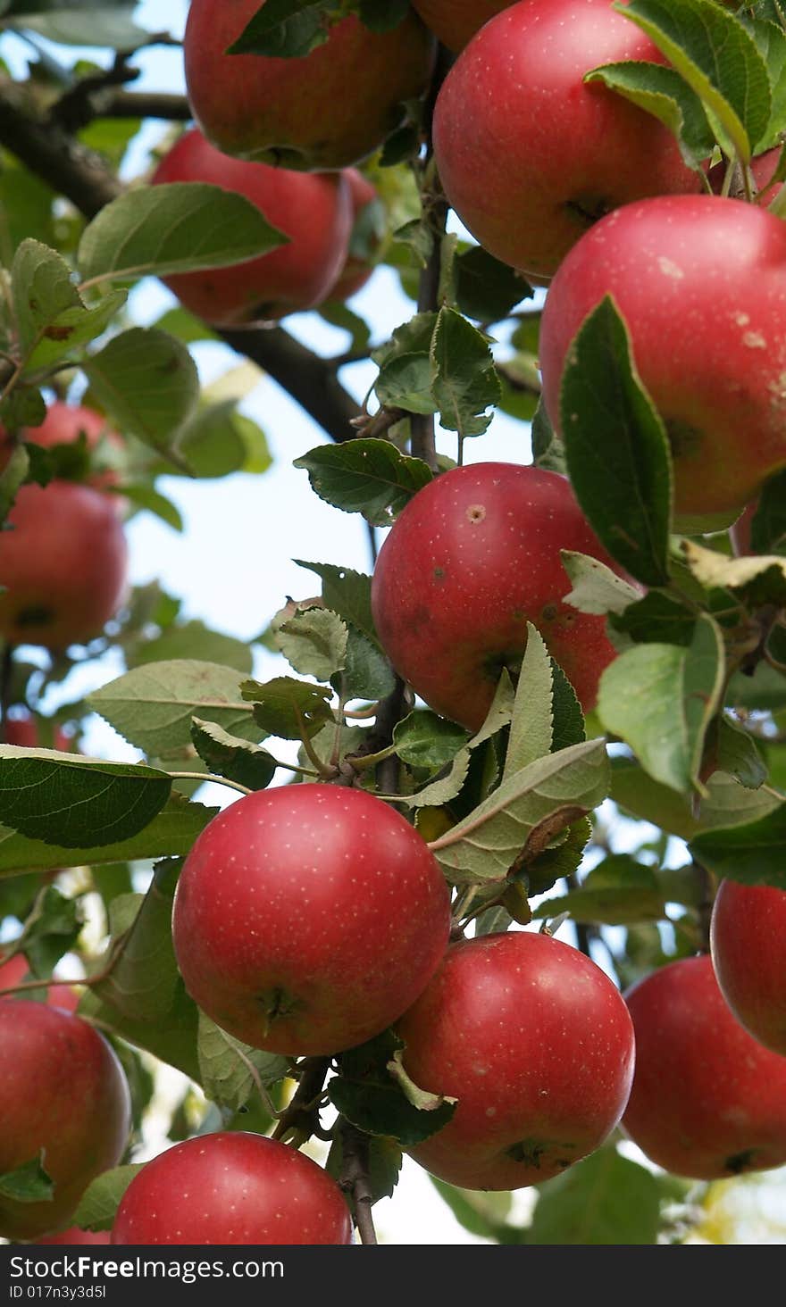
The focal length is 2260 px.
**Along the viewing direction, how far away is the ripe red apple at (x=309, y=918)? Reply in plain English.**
It's roughly 0.595 m from the lens.

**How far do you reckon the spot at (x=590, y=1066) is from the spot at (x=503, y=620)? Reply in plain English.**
About 0.127 m apart.

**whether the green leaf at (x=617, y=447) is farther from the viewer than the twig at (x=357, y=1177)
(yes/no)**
no

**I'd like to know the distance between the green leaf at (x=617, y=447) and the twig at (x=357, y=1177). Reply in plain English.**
It comes to 0.232 m.

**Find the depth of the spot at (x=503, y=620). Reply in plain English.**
Roughly 0.636 m from the viewpoint.

